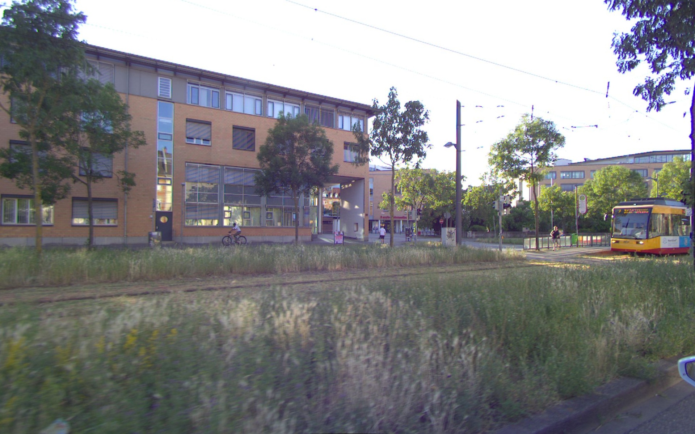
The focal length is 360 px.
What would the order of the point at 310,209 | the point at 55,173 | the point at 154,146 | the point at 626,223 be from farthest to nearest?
1. the point at 310,209
2. the point at 154,146
3. the point at 626,223
4. the point at 55,173

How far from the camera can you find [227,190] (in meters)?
31.3

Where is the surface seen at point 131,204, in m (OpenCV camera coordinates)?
(-16.83, -1.15, 27.47)

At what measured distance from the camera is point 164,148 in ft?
109

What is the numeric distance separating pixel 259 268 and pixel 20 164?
17635 millimetres

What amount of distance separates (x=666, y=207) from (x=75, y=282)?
2848 cm

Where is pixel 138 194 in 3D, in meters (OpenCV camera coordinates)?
(-16.46, -1.92, 27.68)

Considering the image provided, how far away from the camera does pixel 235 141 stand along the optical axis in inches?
1435

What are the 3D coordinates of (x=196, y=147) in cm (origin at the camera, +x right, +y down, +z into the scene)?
(-1292, -583, 2985)

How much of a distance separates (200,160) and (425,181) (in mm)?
19310

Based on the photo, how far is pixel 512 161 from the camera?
22.4 meters

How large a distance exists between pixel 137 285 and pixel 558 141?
923 inches

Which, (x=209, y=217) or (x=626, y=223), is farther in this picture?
(x=209, y=217)

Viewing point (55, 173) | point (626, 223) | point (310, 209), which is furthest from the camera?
point (310, 209)

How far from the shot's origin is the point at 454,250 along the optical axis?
16483 millimetres

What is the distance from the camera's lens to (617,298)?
5.03 m

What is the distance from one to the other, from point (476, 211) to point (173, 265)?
45190 millimetres

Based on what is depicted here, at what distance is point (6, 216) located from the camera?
24252mm

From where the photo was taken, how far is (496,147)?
945 inches

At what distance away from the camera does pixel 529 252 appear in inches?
831

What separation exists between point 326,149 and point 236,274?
1846 cm

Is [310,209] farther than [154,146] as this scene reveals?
Yes

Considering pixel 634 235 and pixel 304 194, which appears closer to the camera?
pixel 634 235
